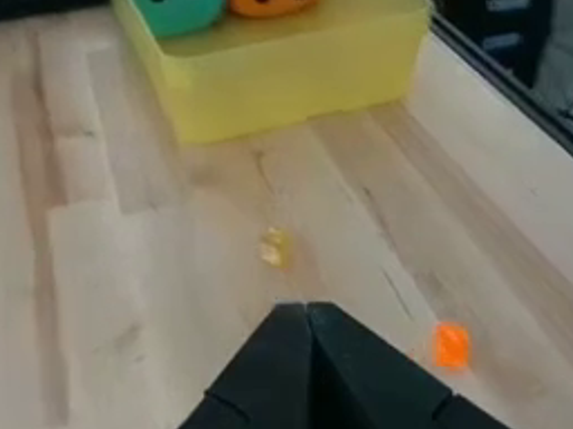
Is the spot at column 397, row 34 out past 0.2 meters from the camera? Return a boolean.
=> true
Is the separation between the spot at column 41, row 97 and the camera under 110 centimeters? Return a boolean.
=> true
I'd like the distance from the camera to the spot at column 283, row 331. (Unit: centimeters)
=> About 9.4 centimeters from the camera.
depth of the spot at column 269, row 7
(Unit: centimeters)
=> The spot at column 269, row 7 sits about 60.2 centimeters away.
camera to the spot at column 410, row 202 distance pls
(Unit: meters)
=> I'd say 0.428 meters.
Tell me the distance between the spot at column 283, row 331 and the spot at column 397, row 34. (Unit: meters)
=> Around 0.411 meters.
